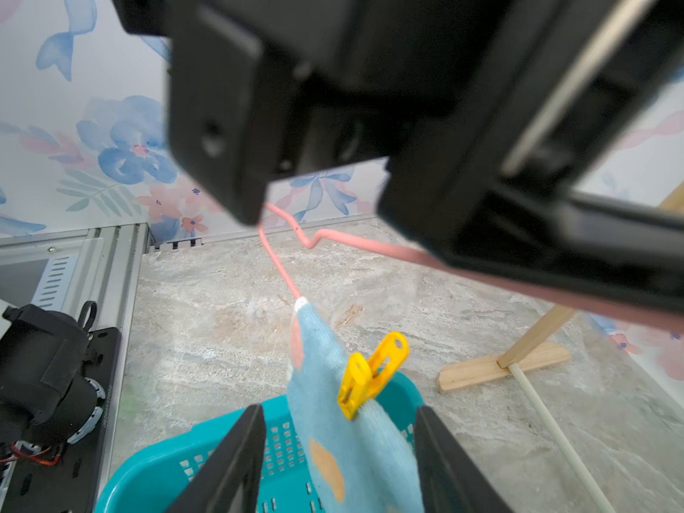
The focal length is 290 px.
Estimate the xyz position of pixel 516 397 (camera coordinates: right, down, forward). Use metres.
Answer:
(0.242, 0.182, 0.393)

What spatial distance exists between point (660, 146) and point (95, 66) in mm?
777

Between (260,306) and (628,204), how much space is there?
1.470 feet

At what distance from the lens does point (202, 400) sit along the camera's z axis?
0.35 metres

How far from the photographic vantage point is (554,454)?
0.35m

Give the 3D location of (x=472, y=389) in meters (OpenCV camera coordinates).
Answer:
(0.180, 0.172, 0.394)

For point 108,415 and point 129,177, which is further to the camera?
point 129,177

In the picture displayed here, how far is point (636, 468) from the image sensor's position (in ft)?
1.15

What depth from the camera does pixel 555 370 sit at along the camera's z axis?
1.394 feet

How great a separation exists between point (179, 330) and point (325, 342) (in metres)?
0.33

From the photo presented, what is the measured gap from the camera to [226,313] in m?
0.43

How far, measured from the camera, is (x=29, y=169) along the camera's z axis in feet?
1.39

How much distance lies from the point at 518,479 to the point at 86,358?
0.53m

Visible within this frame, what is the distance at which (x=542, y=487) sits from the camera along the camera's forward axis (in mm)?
328

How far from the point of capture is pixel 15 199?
1.465 ft

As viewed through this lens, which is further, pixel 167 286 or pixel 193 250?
pixel 193 250

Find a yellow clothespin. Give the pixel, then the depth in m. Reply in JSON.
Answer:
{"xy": [373, 375], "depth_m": 0.136}

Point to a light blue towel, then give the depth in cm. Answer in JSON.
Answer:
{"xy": [354, 453], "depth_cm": 15.1}

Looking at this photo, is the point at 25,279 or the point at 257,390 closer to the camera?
the point at 257,390
